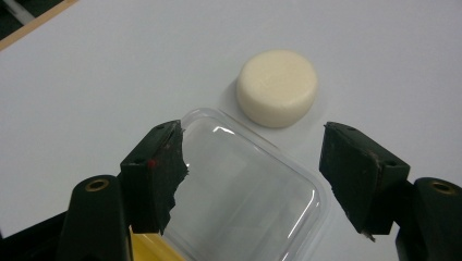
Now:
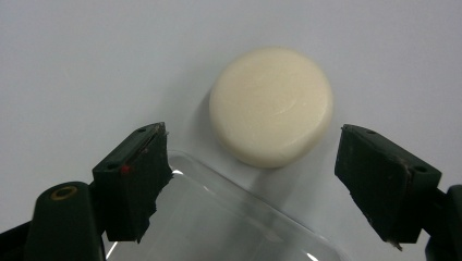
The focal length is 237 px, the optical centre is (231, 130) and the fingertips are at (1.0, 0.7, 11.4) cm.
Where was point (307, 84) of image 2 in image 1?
[301, 70]
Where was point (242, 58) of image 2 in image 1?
[260, 54]
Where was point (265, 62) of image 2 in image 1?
[274, 58]
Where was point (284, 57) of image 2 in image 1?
[287, 55]
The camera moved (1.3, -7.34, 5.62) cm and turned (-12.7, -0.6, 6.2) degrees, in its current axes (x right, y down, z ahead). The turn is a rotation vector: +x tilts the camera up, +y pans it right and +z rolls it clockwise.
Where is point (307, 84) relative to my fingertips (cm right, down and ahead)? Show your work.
Same point in image 1: (301, 70)
Lens distortion: small
With the camera's turn undone = (301, 70) rotated by (12.7, 0.6, -6.2) degrees = (300, 1)
Parallax in y = 1 − 84 = -83 px
Pixels from centre = 1 − 130 = -129 px
Depth = (focal length × move down − pixels from centre × move ahead) ÷ parallax = (237 × (-7.34) − (-129) × 5.62) ÷ (-83) = (-1739.58 − (-724.98)) ÷ (-83) = -1014.6 ÷ (-83) = 12.2 cm
Right of the camera = (x − centre x) × depth ÷ focal length = (307 − 231) × 12.2 ÷ 237 = 3.9 cm
Down from the camera = (y − centre y) × depth ÷ focal length = (84 − 130) × 12.2 ÷ 237 = -2.4 cm
Offset = (right, down, depth) − fingertips = (3.9, -2.4, 12.2) − (1.0, 0.7, 11.4) = (2.9, -3.1, 0.8) cm
Would closing now pinch that exact spot? no
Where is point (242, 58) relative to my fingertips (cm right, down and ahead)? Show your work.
Same point in image 1: (260, 54)
Lens distortion: small
With the camera's turn undone = (260, 54) rotated by (12.7, 0.6, -6.2) degrees = (253, -13)
Parallax in y = -13 − 58 = -71 px
Pixels from centre = -13 − 130 = -143 px
Depth = (focal length × move down − pixels from centre × move ahead) ÷ parallax = (237 × (-7.34) − (-143) × 5.62) ÷ (-71) = (-1739.58 − (-803.66)) ÷ (-71) = -935.92 ÷ (-71) = 13.2 cm
Right of the camera = (x − centre x) × depth ÷ focal length = (242 − 231) × 13.2 ÷ 237 = 0.6 cm
Down from the camera = (y − centre y) × depth ÷ focal length = (58 − 130) × 13.2 ÷ 237 = -4.0 cm
Offset = (right, down, depth) − fingertips = (0.6, -4.0, 13.2) − (1.0, 0.7, 11.4) = (-0.4, -4.7, 1.8) cm
Would closing now pinch that exact spot? no
